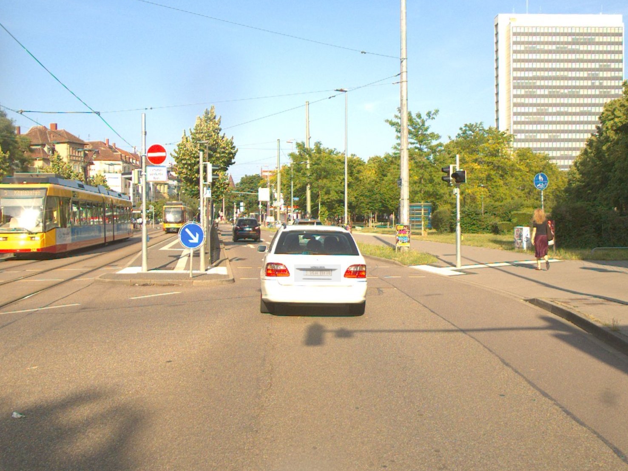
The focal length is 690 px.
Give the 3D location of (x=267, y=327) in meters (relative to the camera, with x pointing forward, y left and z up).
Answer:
(9.71, 0.66, -1.24)

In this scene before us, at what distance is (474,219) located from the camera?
182 feet

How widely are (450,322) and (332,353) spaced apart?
3.17 meters

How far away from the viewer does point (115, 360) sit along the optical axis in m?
7.58

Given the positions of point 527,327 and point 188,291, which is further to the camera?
point 188,291

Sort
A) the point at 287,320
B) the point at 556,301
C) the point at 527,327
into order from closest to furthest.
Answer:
1. the point at 527,327
2. the point at 287,320
3. the point at 556,301

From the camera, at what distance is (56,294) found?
1397 cm

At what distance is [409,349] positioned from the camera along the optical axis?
825 centimetres

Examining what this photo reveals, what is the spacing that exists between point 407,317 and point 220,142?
24.3 metres

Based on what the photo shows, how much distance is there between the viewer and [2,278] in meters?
18.5

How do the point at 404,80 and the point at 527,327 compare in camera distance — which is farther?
the point at 404,80

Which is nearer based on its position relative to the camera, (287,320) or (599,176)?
(287,320)

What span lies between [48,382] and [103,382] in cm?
56

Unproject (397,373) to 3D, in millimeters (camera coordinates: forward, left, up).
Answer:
(7014, -857, -1340)

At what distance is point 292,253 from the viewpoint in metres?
10.5

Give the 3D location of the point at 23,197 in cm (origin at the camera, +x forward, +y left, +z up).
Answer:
(2778, 1168, 148)

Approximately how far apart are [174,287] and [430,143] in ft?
111

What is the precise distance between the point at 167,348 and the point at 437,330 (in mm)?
3791

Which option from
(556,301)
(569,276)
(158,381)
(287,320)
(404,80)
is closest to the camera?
(158,381)

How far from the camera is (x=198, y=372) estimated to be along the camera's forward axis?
6.90 meters

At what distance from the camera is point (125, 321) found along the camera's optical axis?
10419 millimetres

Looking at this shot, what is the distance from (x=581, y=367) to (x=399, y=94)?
23.6 m

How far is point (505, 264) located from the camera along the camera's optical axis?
20.8m
